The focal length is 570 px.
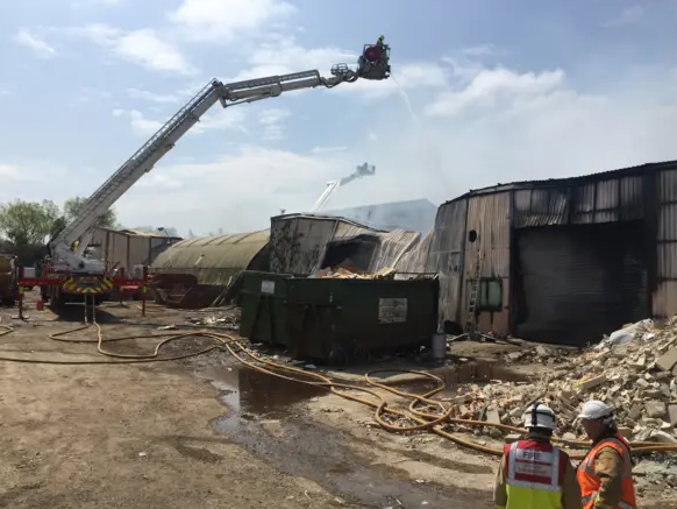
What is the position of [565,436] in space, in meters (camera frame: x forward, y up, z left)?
(6.61, -2.13, -2.67)

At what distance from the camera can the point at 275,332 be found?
41.1ft

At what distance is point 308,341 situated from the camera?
1162cm

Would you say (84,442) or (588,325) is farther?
(588,325)

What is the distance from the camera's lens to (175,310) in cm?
2386

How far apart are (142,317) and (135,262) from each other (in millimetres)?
19430

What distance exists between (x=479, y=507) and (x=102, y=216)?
18.6 metres

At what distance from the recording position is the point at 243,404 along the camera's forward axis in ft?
27.8

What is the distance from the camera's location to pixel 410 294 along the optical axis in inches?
501

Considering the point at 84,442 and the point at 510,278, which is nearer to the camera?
the point at 84,442

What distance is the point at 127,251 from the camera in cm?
3719

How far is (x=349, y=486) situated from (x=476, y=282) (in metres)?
12.5

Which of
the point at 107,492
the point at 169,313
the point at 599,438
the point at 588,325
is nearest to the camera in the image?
the point at 599,438

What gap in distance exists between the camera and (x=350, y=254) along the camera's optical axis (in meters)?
23.7

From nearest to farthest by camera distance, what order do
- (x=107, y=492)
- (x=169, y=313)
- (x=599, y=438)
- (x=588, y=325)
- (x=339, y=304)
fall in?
(x=599, y=438) → (x=107, y=492) → (x=339, y=304) → (x=588, y=325) → (x=169, y=313)

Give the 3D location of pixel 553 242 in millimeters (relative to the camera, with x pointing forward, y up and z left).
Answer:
(15482, 315, -5868)

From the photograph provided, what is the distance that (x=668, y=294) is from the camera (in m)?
12.9

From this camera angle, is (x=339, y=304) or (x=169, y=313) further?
(x=169, y=313)

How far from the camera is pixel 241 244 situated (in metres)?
29.6

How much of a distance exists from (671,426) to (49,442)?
696 centimetres

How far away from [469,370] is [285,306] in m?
4.02

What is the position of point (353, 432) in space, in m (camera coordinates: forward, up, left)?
(7.09, -2.24, -0.18)

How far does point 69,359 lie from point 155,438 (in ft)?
18.8
